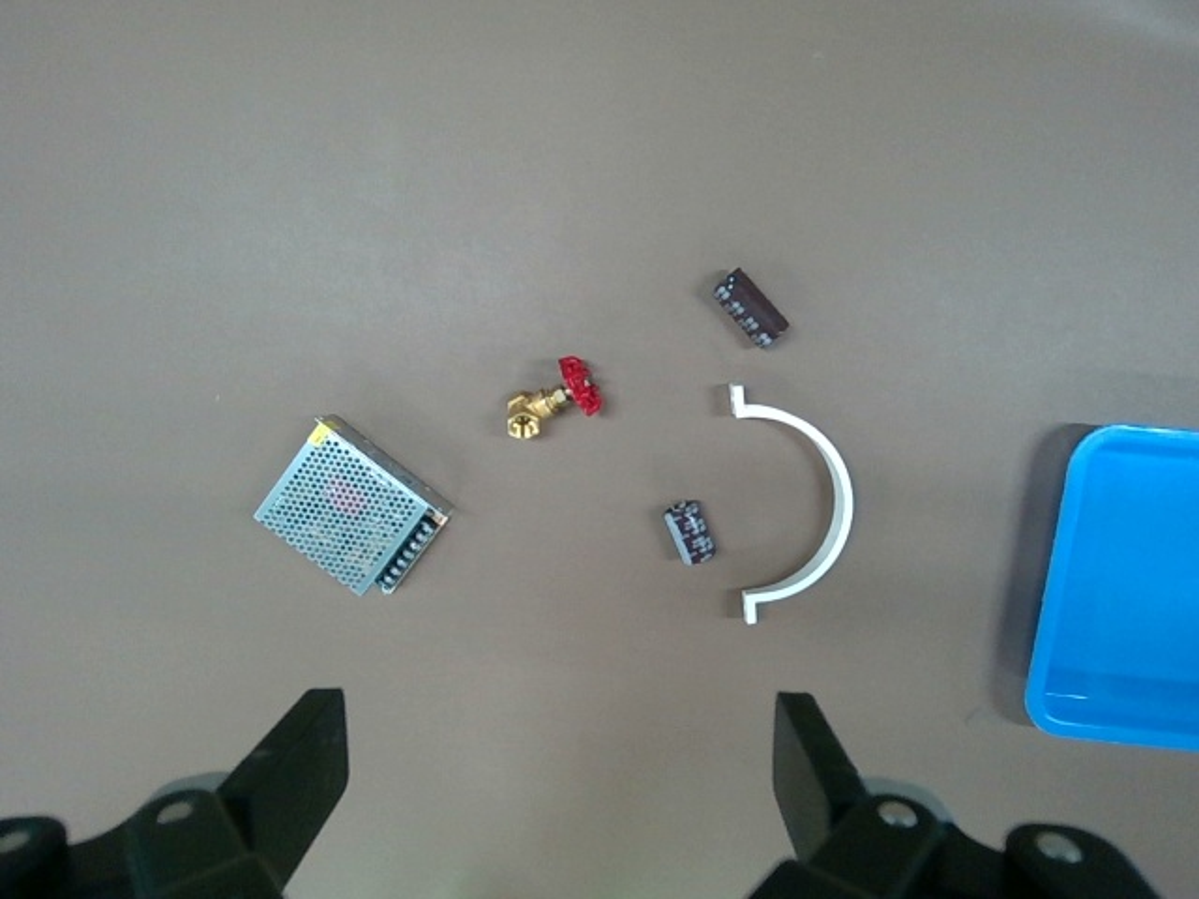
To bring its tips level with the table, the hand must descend 45 cm.
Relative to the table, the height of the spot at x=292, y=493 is 3 cm.
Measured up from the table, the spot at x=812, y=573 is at 2 cm.
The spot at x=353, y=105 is 0 cm above the table.
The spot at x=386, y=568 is 2 cm above the table.
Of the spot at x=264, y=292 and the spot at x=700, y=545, the spot at x=700, y=545 is higher.
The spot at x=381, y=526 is 3 cm above the table.
